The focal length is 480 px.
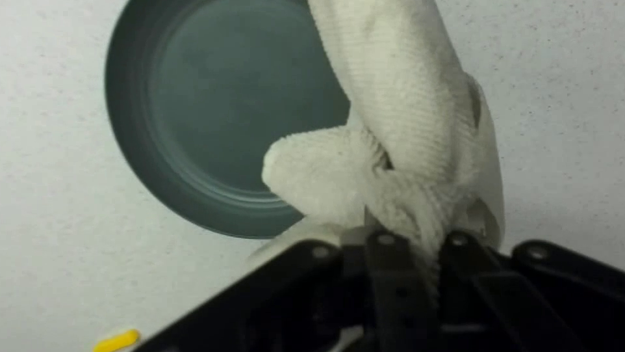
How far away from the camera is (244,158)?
0.451m

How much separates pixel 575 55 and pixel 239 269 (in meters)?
0.367

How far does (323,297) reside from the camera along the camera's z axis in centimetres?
12.1

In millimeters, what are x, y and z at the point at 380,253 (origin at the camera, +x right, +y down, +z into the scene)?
(17, 20, 122)

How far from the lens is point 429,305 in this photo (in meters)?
0.096

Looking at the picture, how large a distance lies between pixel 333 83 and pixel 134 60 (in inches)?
7.02

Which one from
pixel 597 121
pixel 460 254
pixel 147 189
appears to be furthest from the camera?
pixel 147 189

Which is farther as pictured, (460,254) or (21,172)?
(21,172)

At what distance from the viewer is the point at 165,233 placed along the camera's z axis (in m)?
0.490

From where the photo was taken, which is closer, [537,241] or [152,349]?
[152,349]

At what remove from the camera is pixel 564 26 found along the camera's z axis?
0.390 meters

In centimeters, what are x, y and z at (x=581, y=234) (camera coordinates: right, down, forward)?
(24.9, 5.4, 44.8)

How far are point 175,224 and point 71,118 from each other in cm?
14.5

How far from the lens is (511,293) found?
99mm

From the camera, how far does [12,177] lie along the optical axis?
487 millimetres

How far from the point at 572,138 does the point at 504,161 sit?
0.193 feet

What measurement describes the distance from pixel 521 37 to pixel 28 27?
0.441 metres

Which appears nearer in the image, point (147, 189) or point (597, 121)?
point (597, 121)

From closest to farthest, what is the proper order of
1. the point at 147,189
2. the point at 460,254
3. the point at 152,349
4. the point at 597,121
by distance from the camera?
the point at 152,349
the point at 460,254
the point at 597,121
the point at 147,189

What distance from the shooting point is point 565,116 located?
414 mm

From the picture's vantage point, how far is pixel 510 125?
0.421 m

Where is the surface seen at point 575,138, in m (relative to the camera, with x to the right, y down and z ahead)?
(0.229, -0.033, 0.419)

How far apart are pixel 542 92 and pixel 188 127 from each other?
1.038 feet
